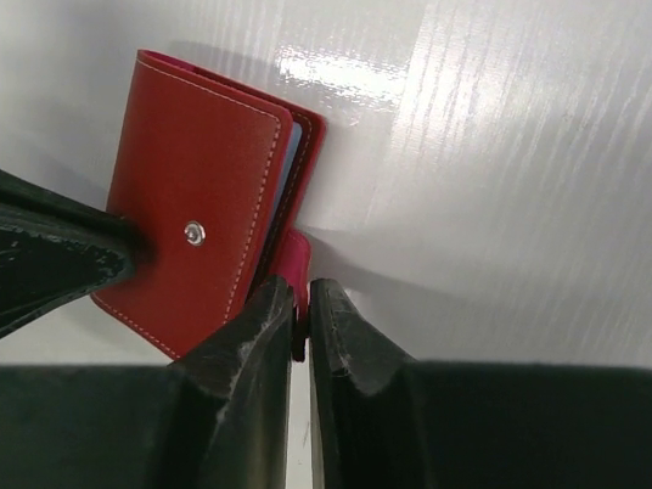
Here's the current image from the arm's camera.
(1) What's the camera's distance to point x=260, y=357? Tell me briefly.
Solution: About 8.3 cm.
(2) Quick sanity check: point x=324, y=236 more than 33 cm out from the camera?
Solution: no
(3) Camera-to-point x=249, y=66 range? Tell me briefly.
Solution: Somewhere near 17.0 cm.
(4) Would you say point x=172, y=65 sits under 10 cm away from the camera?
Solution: no
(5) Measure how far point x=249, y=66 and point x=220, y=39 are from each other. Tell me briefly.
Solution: I get 1.6 cm.
